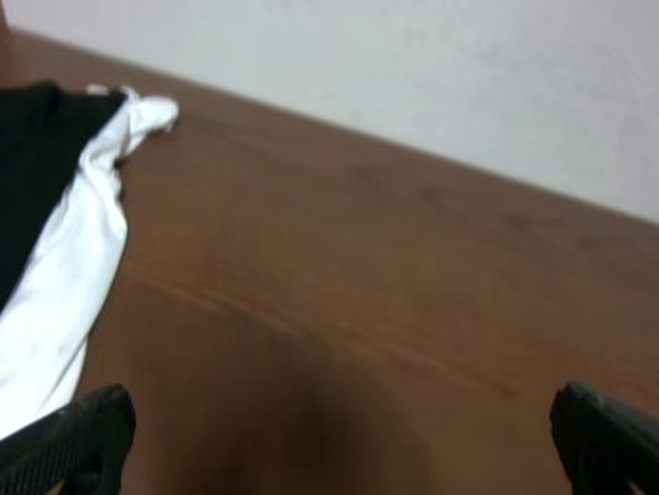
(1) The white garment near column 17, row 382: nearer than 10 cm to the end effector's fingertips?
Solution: nope
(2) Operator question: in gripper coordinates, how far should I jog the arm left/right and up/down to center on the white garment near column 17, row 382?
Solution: 20.1 cm left / 12.1 cm down
